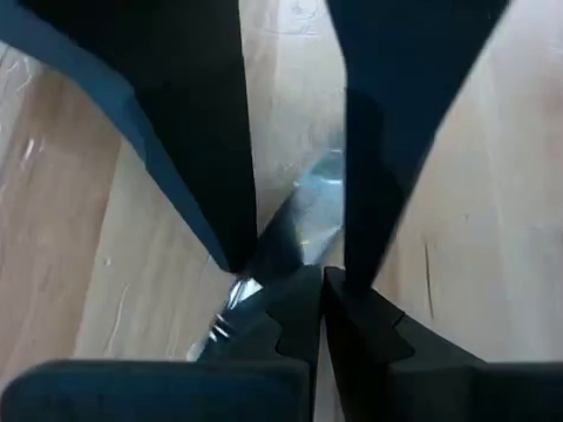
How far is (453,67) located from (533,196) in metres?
0.079

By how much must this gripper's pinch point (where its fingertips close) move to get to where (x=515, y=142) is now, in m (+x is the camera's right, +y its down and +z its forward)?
(0.059, -0.041, 0.004)

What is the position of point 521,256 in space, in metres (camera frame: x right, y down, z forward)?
(0.066, 0.012, 0.103)

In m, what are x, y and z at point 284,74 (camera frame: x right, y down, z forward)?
(0.001, -0.039, 0.110)

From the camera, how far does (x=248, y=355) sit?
5.8 cm

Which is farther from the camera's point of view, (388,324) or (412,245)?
(412,245)

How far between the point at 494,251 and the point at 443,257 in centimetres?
1.6

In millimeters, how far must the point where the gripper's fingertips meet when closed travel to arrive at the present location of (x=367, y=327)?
42

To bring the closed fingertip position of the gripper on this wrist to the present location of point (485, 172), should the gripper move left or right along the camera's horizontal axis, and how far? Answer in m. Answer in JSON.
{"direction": "right", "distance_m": 0.047}

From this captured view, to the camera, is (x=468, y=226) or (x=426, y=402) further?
(x=468, y=226)

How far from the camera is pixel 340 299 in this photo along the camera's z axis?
8.2cm

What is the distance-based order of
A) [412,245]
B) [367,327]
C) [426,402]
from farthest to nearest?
1. [412,245]
2. [367,327]
3. [426,402]

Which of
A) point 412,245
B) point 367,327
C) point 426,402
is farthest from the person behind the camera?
point 412,245

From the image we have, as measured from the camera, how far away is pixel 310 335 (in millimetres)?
65

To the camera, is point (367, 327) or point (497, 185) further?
point (497, 185)

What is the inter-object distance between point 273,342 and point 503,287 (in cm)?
7.1

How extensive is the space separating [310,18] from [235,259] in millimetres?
78

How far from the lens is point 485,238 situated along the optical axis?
103mm

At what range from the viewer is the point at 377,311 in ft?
0.245

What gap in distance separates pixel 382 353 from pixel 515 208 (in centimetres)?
7.3

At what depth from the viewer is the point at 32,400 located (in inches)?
1.41

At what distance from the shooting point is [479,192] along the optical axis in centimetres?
10.7

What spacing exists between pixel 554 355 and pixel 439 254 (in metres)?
0.039

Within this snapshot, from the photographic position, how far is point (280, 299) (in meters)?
0.081

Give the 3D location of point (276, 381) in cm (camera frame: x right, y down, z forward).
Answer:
(0.0, 1.6, 3.4)

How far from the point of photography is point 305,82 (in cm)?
11.0
